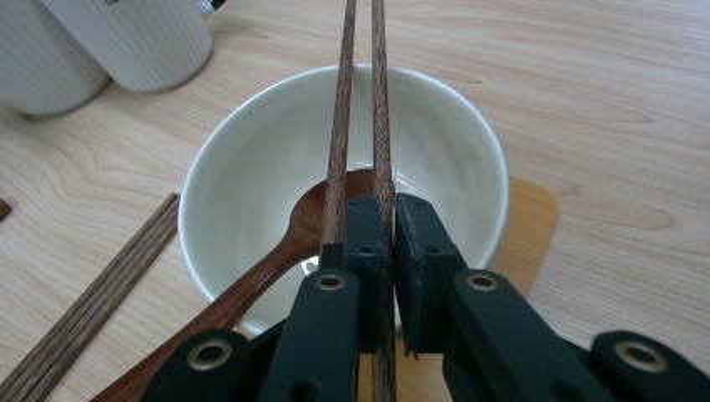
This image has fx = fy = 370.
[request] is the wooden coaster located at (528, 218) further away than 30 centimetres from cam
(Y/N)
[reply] N
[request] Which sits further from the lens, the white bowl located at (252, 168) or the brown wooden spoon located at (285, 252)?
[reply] the white bowl
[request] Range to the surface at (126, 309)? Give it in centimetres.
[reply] 19.4 centimetres
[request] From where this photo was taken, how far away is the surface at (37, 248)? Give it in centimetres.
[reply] 22.4 centimetres
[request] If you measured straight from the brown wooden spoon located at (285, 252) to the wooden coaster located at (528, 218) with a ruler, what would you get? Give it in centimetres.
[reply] 12.9 centimetres
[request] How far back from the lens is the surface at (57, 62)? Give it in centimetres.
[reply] 26.1 centimetres
